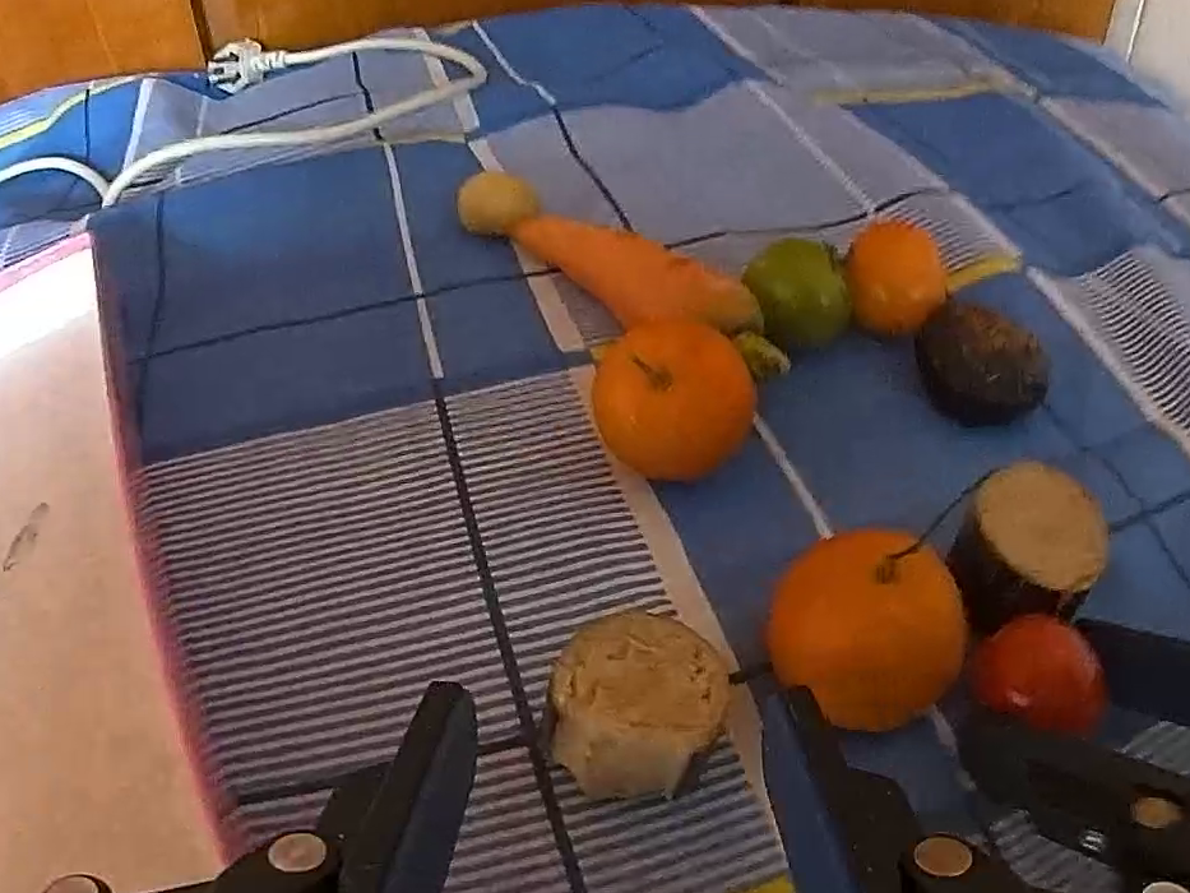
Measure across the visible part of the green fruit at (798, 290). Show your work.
Actual size ≈ 3.3 cm
Edge pixels: (778, 241), (821, 346)
Size in the image = √((821 − 778)² + (346 − 241)²) = 113 px
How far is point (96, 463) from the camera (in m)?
0.189
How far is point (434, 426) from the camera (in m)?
0.204
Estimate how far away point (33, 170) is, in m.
0.318
